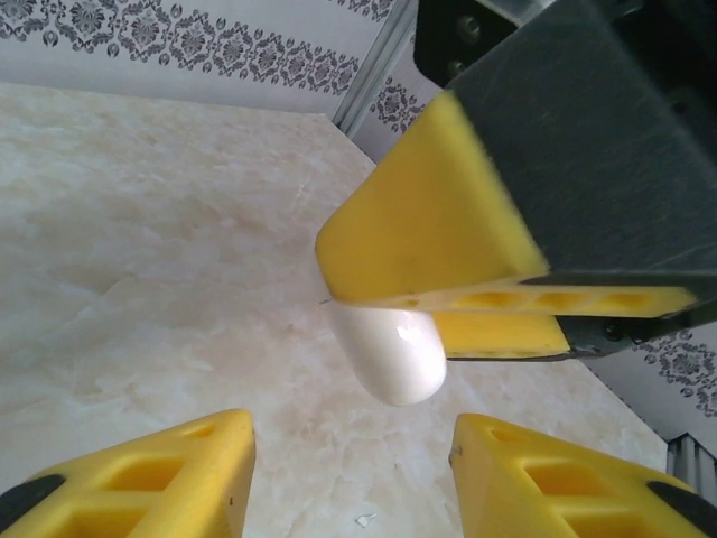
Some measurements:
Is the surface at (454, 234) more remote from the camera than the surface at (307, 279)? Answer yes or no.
No

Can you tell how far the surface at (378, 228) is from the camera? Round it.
About 0.08 m

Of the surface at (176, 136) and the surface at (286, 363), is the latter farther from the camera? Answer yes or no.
No

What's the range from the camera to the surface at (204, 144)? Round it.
About 0.51 m

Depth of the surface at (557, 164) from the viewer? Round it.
About 0.07 m

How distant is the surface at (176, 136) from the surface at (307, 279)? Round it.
About 0.23 m

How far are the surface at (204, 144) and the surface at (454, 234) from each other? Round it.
About 0.49 m

